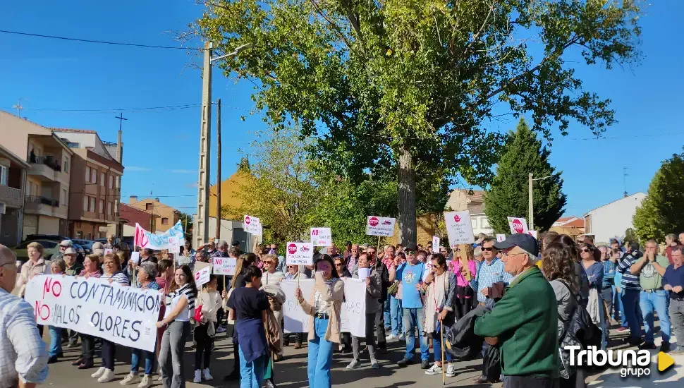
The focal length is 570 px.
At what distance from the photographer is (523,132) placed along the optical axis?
53.7 meters

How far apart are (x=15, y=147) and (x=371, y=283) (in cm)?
4717

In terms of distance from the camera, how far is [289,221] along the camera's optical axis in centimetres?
4128

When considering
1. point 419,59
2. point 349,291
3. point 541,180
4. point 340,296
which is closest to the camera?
point 340,296

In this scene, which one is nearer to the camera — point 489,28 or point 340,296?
point 340,296

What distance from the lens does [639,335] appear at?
36.1 feet

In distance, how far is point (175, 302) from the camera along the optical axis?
7586 millimetres

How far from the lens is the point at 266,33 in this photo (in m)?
20.4

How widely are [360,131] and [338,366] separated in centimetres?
1133

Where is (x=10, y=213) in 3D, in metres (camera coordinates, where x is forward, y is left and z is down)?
(43.16, 24.99, 1.46)

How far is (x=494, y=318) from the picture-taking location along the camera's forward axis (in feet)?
12.5

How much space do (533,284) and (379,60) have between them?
50.4ft

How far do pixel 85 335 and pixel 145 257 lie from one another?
12.5 ft

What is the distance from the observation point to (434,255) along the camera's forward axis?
9.80m

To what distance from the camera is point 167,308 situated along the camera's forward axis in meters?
7.84

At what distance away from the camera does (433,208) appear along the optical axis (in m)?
32.1

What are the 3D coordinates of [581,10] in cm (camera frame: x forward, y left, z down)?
(2019, -843, -645)

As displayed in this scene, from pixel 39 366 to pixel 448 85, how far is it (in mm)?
17113

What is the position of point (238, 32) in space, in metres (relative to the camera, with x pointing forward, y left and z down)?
(20.98, 3.78, -5.93)

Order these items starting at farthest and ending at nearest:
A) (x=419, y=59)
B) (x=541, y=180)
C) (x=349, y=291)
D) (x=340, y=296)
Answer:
(x=541, y=180) → (x=419, y=59) → (x=349, y=291) → (x=340, y=296)

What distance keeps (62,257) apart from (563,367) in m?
8.98

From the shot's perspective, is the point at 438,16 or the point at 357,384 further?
the point at 438,16

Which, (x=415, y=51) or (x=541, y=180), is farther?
(x=541, y=180)
